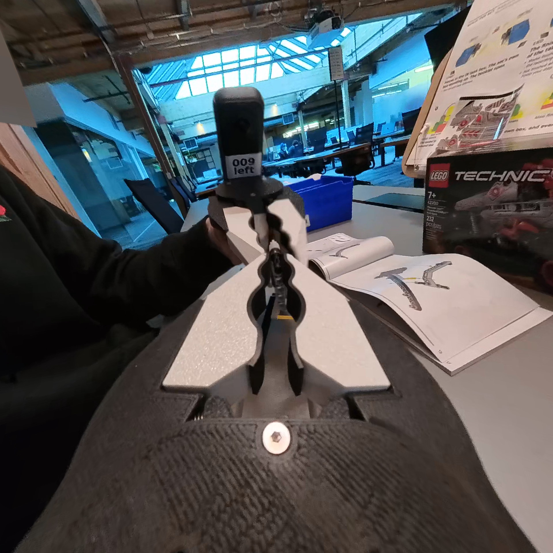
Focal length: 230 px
Tell me the distance from the viewpoint to the set box seen at (x=490, y=221). (Unit: inches)
10
the depth at the point at (x=186, y=425) in inches?
2
So how far away from us is the point at (x=517, y=250) in this picture in inches?
10
How far into the scene is the booklet seen at (x=434, y=305), counting from the camera in inches?
9
Relative to the point at (x=433, y=324), how far back does the point at (x=52, y=276) sit in inches?
2
What is the distance between the camera and the point at (x=238, y=1) in inches?
152
Estimate the distance from the camera to the point at (x=148, y=34). (Unit: inches)
150
